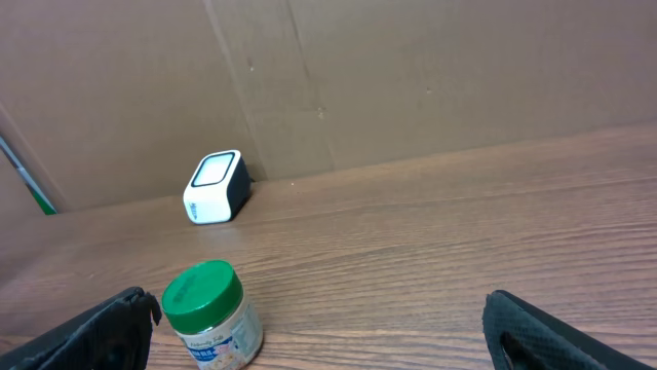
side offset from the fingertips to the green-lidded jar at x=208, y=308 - Left: 3.7 inches
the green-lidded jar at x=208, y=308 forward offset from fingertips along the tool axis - 5.1 inches
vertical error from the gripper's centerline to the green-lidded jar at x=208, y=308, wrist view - Down: 5.2 inches
